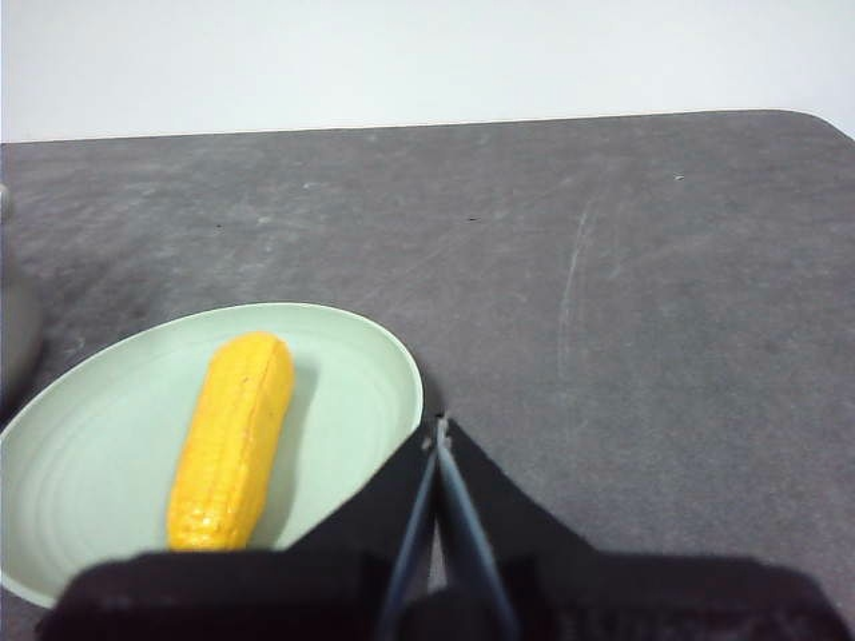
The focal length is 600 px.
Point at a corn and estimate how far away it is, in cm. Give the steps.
Pixel: (234, 442)
Endpoints: (189, 432), (275, 454)
Size in the image = √((275 - 189)² + (454 - 432)²) = 89 px
Real size ≈ 3.8 cm
Depth = focal length × real size / size in the image = 600 × 3.8 / 89 = 25.6 cm
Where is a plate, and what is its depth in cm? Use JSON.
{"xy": [80, 442], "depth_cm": 30.3}
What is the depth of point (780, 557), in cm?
23.3
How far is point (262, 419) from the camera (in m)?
0.273
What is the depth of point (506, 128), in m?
0.718
